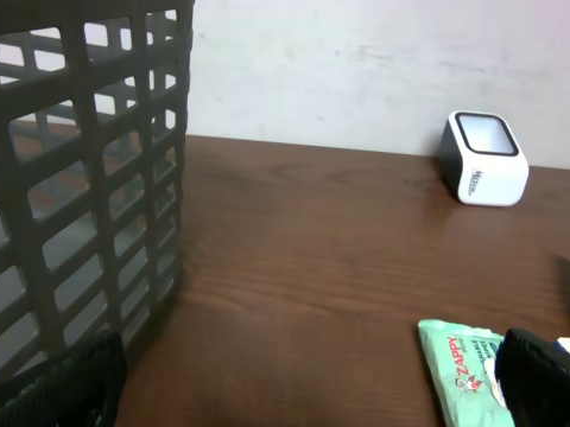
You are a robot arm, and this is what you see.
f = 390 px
how far behind the spot at pixel (436, 257), depth-wise, is the spot at pixel (352, 59)? Tell me briefly.
154 millimetres.
how far behind the spot at pixel (221, 173), depth-wise, is the spot at pixel (337, 144)? Tell me briefly.
99 millimetres.
how far behind the spot at pixel (520, 239), depth-wise, is the spot at pixel (462, 109)? Tell me briefly.
144 millimetres.
Tell me the distance from the camera to the spot at pixel (225, 338). Tell me briefly.
Somewhere near 288 millimetres.
